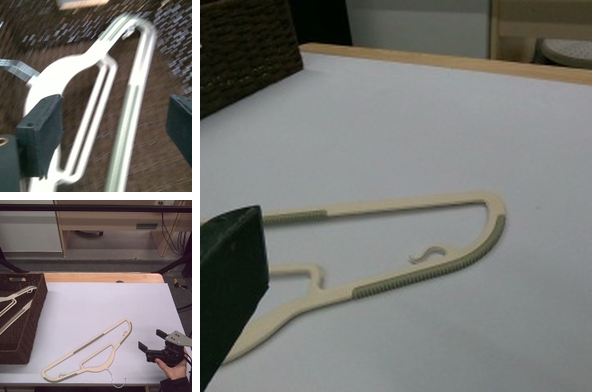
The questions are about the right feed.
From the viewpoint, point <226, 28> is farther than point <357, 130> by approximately 0.06 metres.
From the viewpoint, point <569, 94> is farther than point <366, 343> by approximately 0.19 metres.
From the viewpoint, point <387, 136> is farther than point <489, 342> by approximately 0.18 metres.
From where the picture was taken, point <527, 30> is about 1.39 metres away.
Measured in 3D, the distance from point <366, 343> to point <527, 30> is 1.51 metres.
